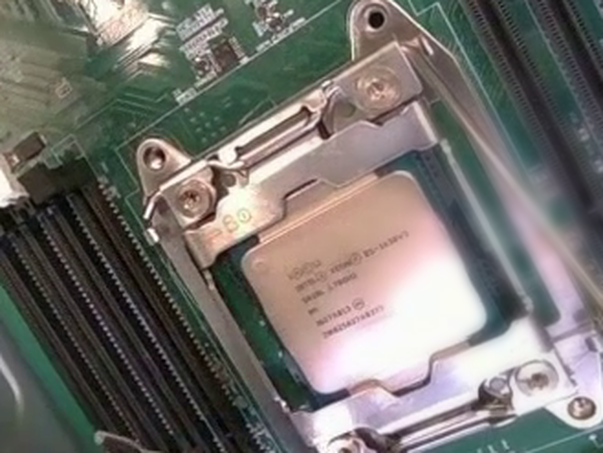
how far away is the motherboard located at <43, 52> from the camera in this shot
approximately 16.5 centimeters

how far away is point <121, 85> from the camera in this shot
approximately 16.3 centimeters

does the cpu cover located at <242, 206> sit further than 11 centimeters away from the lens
yes

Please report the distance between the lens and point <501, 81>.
approximately 14.9 centimeters

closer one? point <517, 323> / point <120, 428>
point <517, 323>

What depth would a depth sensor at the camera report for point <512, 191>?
approximately 15.2 centimeters

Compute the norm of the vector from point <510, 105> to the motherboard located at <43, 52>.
approximately 10.2 centimeters

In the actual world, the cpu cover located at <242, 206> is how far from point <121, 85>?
approximately 4.0 centimeters

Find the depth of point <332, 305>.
approximately 15.8 centimeters

